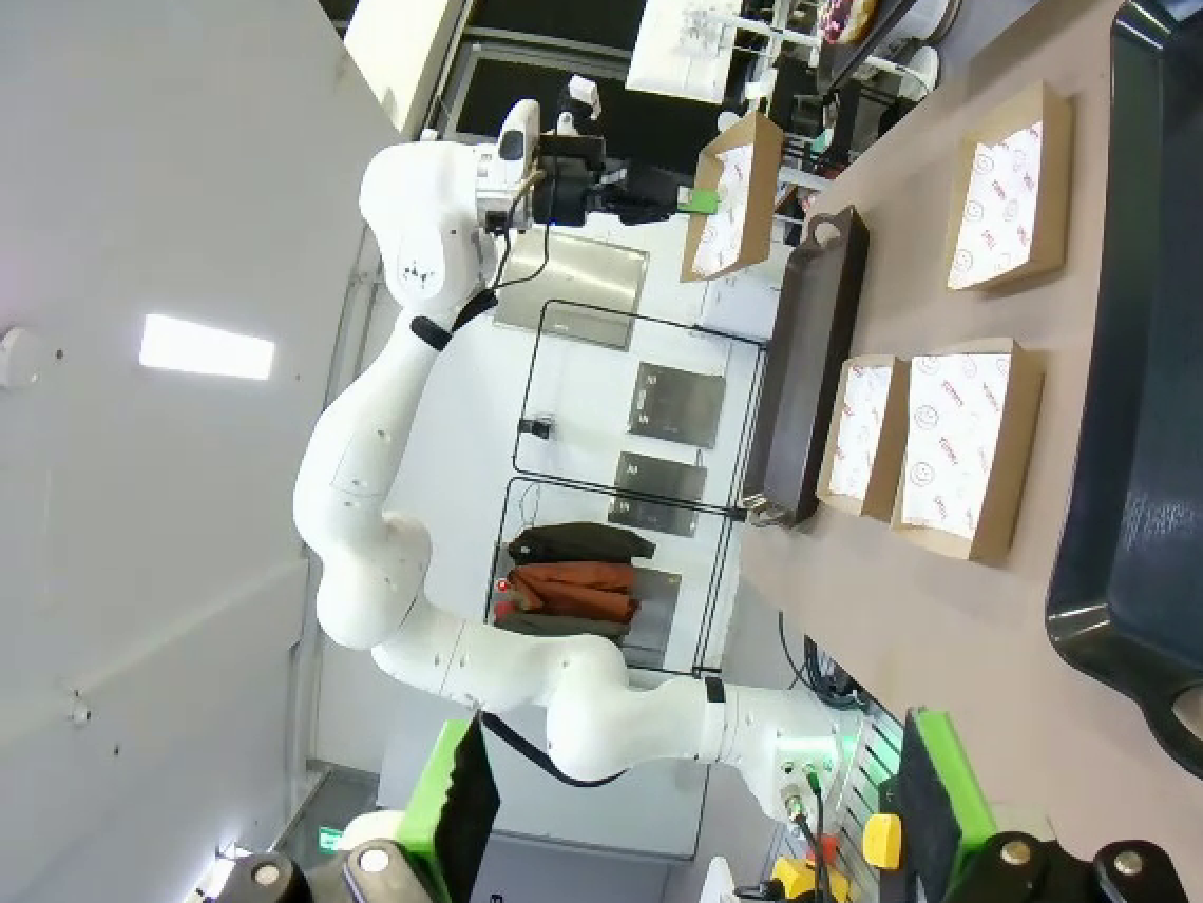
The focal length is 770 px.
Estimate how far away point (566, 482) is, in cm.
439.1
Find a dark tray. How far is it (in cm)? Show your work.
Location: (824, 342)
Edges: (772, 521), (837, 214)
Size in the image = sqrt((837 - 772)^2 + (521 - 214)^2) = 314 px
True size ≈ 39.9 cm
Distance from the camera = focal length * true size / size in the image = 770 * 39.9 / 314 = 97.8 cm
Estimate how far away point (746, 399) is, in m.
4.472
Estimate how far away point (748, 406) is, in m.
4.472
